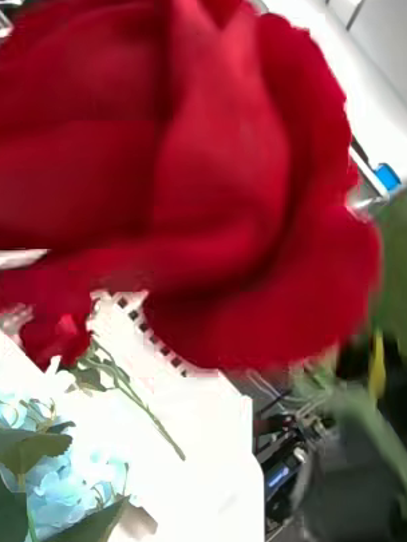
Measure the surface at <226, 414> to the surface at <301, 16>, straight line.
Around 213.4 in.
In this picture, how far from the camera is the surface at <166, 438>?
The depth is 29.9 in.
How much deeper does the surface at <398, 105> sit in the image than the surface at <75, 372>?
185.5 in farther.
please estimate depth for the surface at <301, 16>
That's 210.6 in.
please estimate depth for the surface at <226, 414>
Roughly 31.6 in.
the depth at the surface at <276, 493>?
Maybe 45.8 in.
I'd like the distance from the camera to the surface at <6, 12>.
Looks like 77.1 in.
